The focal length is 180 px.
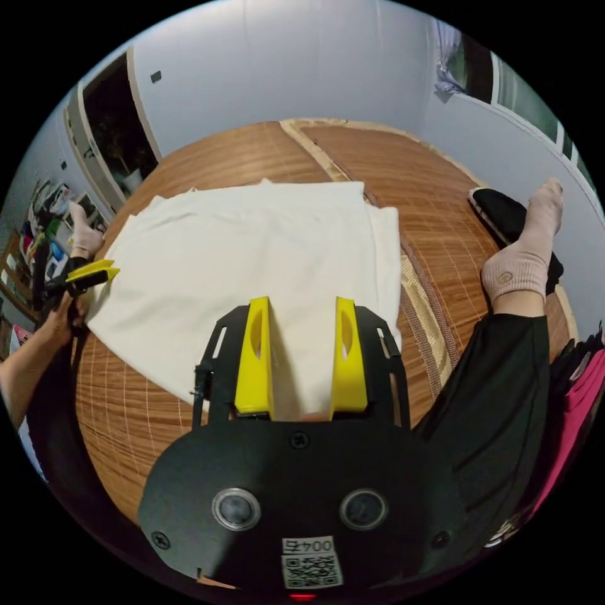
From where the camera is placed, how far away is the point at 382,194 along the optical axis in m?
0.348

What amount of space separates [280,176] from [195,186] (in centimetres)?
29.7

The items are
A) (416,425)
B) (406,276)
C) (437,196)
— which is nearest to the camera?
(416,425)

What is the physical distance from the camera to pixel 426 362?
192 mm

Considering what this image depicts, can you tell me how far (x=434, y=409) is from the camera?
0.166 meters

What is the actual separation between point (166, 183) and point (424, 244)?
96.0 centimetres

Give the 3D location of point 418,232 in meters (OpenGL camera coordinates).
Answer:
(0.230, 0.146, -0.290)

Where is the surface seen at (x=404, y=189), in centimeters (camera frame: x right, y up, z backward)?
(27.4, 31.6, -36.8)

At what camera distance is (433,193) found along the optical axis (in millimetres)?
373

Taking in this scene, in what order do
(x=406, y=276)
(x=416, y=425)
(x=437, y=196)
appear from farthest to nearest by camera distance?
(x=437, y=196)
(x=406, y=276)
(x=416, y=425)

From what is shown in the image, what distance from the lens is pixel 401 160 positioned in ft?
1.609

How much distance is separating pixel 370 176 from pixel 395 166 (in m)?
0.187

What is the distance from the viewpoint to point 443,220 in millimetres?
314

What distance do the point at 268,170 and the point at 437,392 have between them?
64.5 cm

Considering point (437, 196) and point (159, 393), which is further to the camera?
point (437, 196)

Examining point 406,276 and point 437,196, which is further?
point 437,196

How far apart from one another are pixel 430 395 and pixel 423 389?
0.57 inches

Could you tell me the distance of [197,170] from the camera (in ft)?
1.710

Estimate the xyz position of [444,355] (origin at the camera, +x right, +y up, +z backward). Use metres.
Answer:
(0.197, -0.070, -0.194)

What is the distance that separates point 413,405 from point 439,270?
0.228 metres

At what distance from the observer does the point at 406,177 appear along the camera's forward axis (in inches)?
16.11

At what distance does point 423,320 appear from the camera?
0.712 ft
